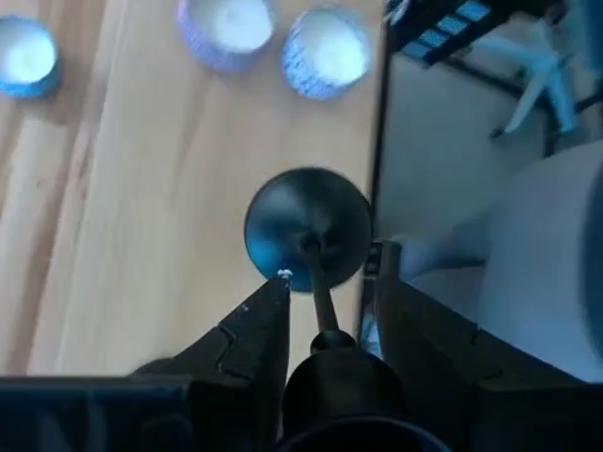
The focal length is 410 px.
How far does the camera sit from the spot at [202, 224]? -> 27.3 centimeters
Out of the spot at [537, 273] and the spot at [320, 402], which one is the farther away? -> The spot at [537, 273]
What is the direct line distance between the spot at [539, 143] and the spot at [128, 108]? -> 215.9 centimeters
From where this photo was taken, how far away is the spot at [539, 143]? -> 197.9 centimeters
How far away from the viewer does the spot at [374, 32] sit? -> 35.0 centimeters
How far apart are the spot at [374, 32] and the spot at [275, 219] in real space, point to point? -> 23.0 centimeters
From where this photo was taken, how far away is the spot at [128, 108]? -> 25.7 centimeters
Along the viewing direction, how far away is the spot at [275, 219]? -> 20.7 centimeters
